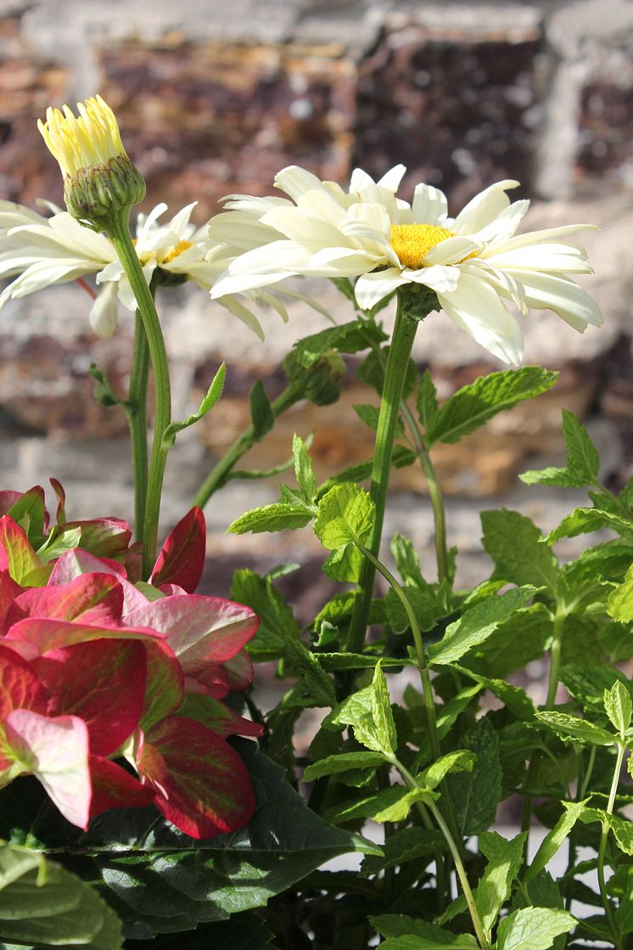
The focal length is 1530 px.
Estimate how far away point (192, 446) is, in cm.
97.7
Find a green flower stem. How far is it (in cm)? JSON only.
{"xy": [160, 381], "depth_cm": 38.4}
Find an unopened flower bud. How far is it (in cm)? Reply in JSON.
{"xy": [92, 161], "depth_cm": 37.7}
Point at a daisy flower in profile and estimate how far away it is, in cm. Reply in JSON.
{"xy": [413, 250], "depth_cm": 38.6}
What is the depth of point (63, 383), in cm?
98.2
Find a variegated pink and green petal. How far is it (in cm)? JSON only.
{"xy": [199, 627], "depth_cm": 34.8}
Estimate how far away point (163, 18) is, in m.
0.946
